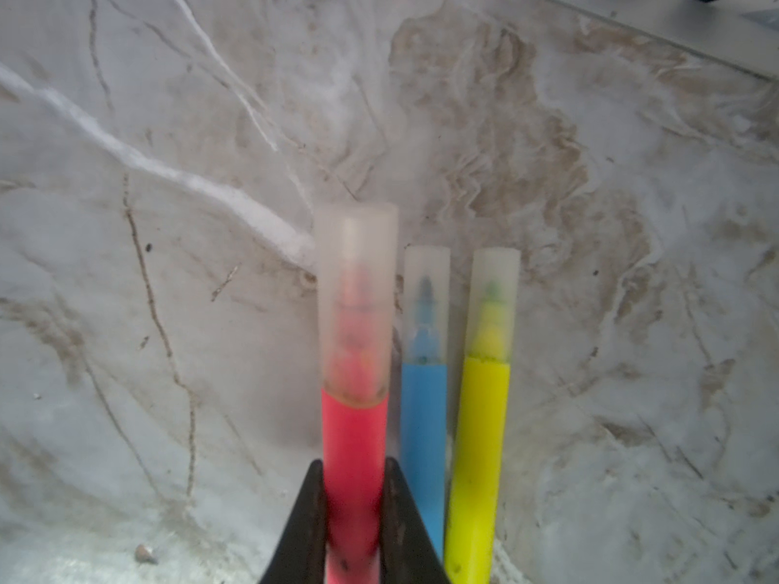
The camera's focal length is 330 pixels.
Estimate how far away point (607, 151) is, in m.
0.127
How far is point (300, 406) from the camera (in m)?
0.113
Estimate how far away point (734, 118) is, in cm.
13.4
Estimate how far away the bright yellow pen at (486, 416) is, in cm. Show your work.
Real span ≈ 1.5 cm
Edge pixels: (458, 413), (505, 418)
Span in pixels = √((505 − 458)² + (418 − 413)²) = 47 px
Distance = focal length × real span ÷ span in pixels = 330 × 1.5 ÷ 47 = 10.5 cm
